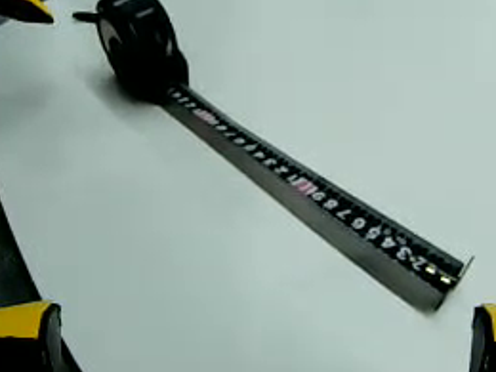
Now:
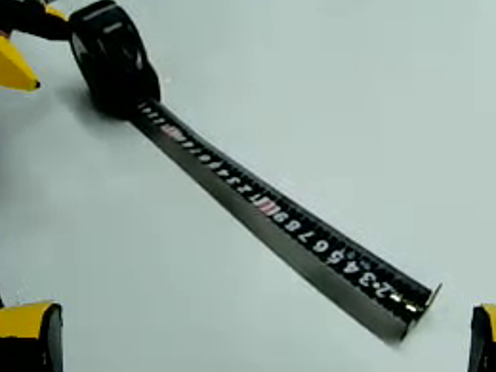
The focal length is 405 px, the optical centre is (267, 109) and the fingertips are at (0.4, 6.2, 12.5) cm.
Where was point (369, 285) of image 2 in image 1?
[405, 258]
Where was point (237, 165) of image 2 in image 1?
[272, 147]
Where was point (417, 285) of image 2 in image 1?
[450, 259]
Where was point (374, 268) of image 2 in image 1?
[410, 243]
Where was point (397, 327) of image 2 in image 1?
[433, 297]
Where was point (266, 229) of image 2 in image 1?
[303, 208]
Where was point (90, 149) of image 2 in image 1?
[118, 132]
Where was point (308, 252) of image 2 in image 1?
[346, 229]
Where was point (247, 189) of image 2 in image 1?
[283, 170]
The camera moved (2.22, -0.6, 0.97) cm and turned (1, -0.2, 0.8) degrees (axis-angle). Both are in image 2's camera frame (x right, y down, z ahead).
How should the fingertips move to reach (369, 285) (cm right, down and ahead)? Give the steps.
Same point in image 1: (405, 258)
Lens distortion: too large to triangulate
Depth ~ 17.1 cm
Right of the camera ~ 4.7 cm
Down from the camera ~ 8.2 cm
From the fingertips = (right, down, depth) - fingertips = (4.7, 8.2, 17.1) - (0.4, 6.2, 12.5) = (4.3, 2.0, 4.6) cm
Is that point where the fingertips would close? no
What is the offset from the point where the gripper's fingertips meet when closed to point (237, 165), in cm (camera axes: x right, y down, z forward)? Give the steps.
Same point in image 1: (272, 147)
Lens distortion: small
Corrected for the turn = (272, 147) rotated by (-1, 0.2, -0.8) degrees = (274, 154)
Shift in x = 274 - 237 = 37 px
Pixels from centre = 274 - 267 = 7 px
Depth = (focal length * move right - pixels from centre * move ahead) / shift = (405 * 2.22 - 7 * 0.97) / 37 = (899.1 - 6.79) / 37 = 892.31 / 37 = 24.1 cm
Right of the camera = (x - centre x) * depth / focal length = (237 - 267) * 24.1 / 405 = -1.8 cm
Down from the camera = (y - centre y) * depth / focal length = (165 - 109) * 24.1 / 405 = 3.3 cm
From the fingertips = (right, down, depth) - fingertips = (-1.8, 3.3, 24.1) - (0.4, 6.2, 12.5) = (-2.2, -2.9, 11.6) cm
Is that point where the fingertips would close? no
